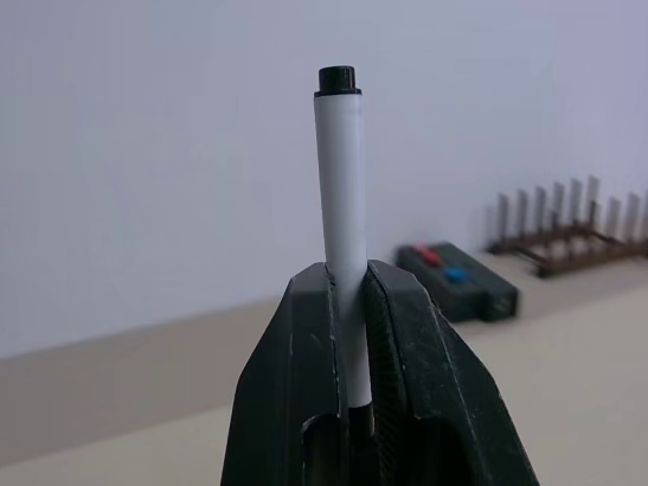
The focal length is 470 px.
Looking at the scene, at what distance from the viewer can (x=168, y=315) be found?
597mm

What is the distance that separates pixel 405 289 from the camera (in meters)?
0.08

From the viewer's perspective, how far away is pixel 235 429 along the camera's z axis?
6.1cm

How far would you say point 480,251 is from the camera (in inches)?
29.75

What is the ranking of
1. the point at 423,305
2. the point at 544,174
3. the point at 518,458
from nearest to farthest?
the point at 518,458 → the point at 423,305 → the point at 544,174

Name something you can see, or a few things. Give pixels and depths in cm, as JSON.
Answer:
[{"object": "white marker", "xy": [342, 229], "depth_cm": 9.3}]

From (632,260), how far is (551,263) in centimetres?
13.9

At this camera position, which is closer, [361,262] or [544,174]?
[361,262]

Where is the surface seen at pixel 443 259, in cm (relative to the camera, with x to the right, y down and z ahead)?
(16.2, 2.2, 64.3)

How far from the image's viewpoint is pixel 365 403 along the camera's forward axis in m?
0.10

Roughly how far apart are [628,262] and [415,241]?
309mm

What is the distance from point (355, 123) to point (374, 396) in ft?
0.16

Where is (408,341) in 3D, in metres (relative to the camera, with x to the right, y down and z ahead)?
(0.012, 0.015, 0.070)

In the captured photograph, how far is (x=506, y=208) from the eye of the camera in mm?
745

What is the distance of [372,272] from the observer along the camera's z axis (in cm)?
9.6

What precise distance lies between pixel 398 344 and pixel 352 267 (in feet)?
0.09

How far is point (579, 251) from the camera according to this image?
687mm

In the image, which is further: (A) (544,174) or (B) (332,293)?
(A) (544,174)
